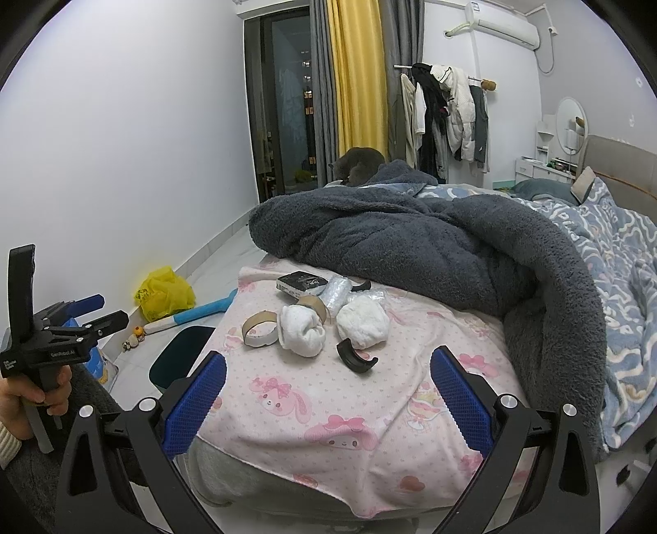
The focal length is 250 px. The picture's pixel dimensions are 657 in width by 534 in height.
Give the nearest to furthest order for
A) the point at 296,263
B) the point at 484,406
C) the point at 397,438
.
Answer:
the point at 484,406
the point at 397,438
the point at 296,263

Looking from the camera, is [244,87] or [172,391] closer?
[172,391]

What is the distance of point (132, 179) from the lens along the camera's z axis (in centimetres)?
92.5

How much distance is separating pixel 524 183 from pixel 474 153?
697 mm

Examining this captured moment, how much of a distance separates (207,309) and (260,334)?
89.4 centimetres

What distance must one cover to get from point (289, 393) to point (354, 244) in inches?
11.90

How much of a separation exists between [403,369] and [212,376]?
0.790ft

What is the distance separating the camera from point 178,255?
1377 mm

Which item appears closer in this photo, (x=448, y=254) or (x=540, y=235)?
(x=540, y=235)

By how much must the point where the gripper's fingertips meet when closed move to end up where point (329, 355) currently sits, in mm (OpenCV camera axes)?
(1, 61, 179)

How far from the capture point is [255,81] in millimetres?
1908

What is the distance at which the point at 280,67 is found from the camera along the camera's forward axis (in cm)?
190.9

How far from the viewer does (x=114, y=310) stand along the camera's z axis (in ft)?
2.884

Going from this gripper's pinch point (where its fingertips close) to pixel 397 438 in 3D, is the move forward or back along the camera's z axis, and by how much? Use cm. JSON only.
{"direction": "forward", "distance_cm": 8.1}

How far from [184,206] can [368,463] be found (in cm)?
166.6

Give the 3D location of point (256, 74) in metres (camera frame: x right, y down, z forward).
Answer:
(-0.718, -2.039, 1.852)

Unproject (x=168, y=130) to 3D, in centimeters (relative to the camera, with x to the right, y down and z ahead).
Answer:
(-95.4, -88.5, 110.2)

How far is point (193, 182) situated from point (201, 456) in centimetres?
167.6

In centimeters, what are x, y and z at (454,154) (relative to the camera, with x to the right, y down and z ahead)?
(114.1, -110.8, 187.4)

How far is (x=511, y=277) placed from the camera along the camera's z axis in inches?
12.13

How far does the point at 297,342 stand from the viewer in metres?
0.279

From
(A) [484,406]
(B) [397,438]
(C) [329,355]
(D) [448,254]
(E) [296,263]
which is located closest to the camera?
(A) [484,406]

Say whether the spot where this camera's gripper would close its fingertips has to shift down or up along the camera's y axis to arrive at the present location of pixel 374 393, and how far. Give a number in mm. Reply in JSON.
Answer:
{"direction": "down", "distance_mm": 90}

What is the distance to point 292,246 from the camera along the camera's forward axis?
52.5 cm

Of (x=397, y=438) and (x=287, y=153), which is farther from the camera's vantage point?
(x=287, y=153)

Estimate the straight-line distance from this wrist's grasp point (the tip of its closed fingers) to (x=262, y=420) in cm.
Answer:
17.4

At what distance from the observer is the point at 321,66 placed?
1.532 meters
